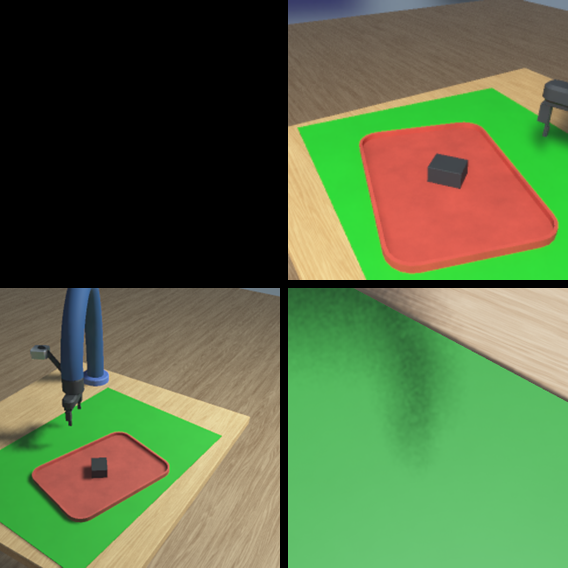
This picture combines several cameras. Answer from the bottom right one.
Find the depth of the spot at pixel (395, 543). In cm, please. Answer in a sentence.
The image puts the spot at pixel (395, 543) at a depth of 22.3 cm.
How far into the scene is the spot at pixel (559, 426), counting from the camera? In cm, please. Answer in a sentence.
In this image, the depth of the spot at pixel (559, 426) is roughly 22.4 cm.
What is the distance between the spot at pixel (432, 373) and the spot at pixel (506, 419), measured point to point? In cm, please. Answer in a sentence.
The spot at pixel (432, 373) and the spot at pixel (506, 419) are 3.4 cm apart.
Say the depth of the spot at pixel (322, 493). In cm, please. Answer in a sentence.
Relative to the camera, the spot at pixel (322, 493) sits at a depth of 21.8 cm.
